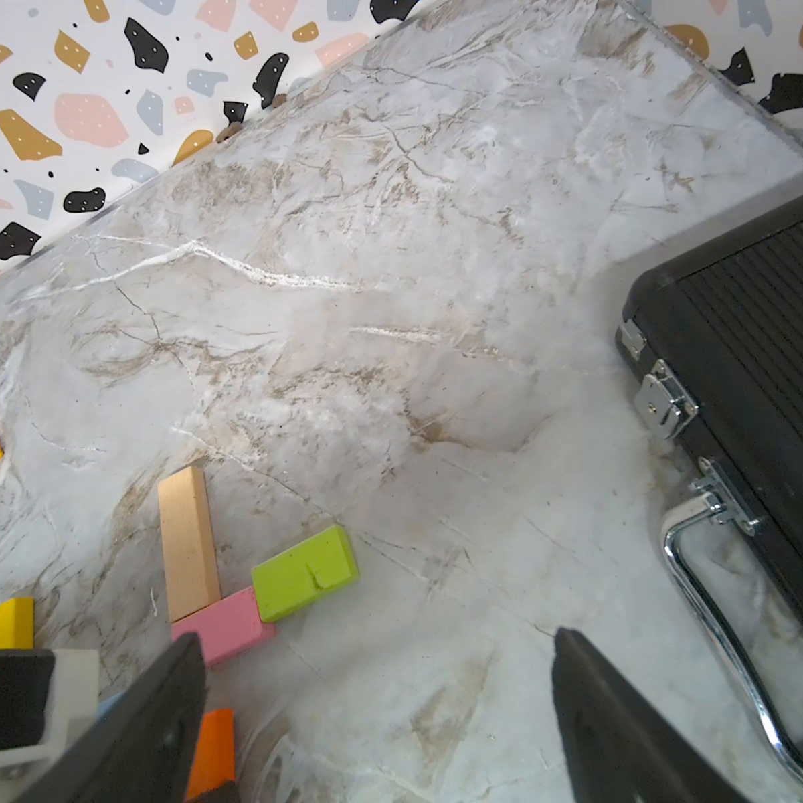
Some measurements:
Q: lateral offset of the pink block at (231, 628) from the end effector's fingertips. A rough figure will do. Reply in plain English. -> 4 inches to the left, roughly.
Sideways and up-down adjustment to point the claw at the orange block at (213, 754)? A rough figure will do. Reply in plain English. -> Move 4 inches to the left and 7 inches down to align with the orange block at (213, 754).
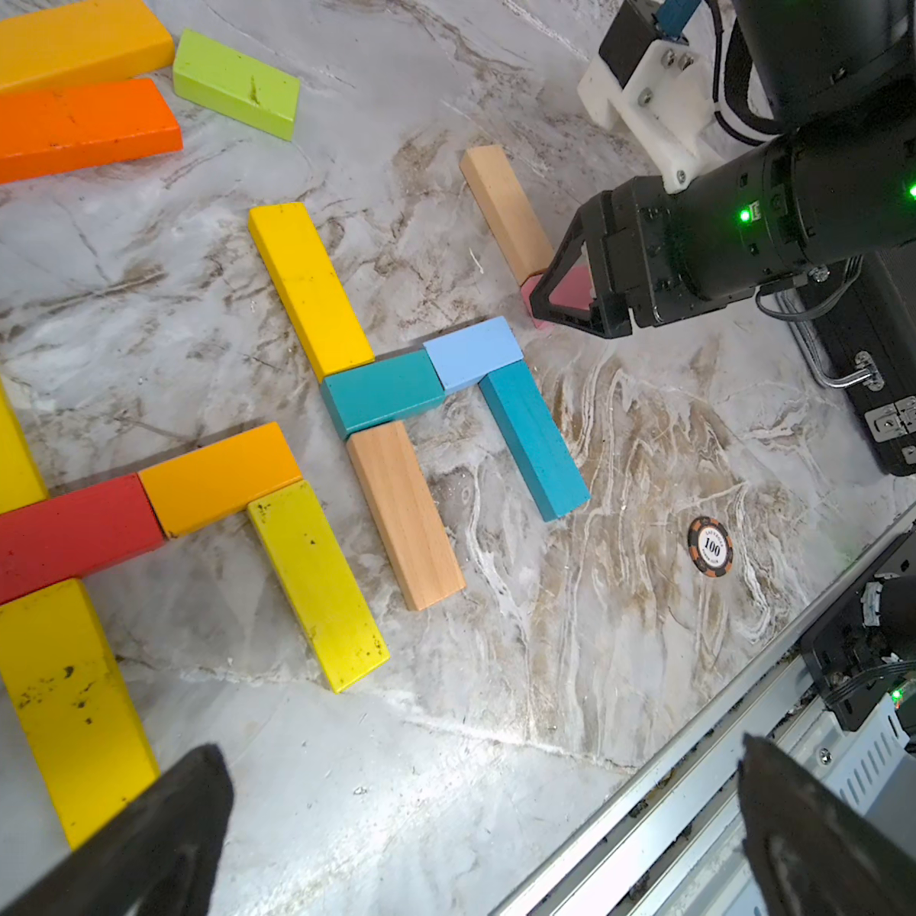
Q: lateral offset of the orange block at (50, 131) from the end effector's fingertips. A rough figure will do. Reply in plain English. -> 8 inches to the left, roughly.
Sideways and up-down adjustment to point the claw at the green block at (224, 81)? A rough figure will do. Reply in plain English. -> Move 5 inches to the left and 6 inches up to align with the green block at (224, 81).
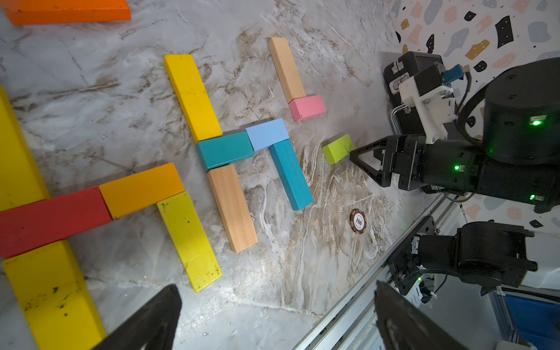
Q: lateral offset of the green block at (337, 150) from the end effector's fingertips. A rough figure will do. Reply in plain English. -> 4 inches to the right, roughly.
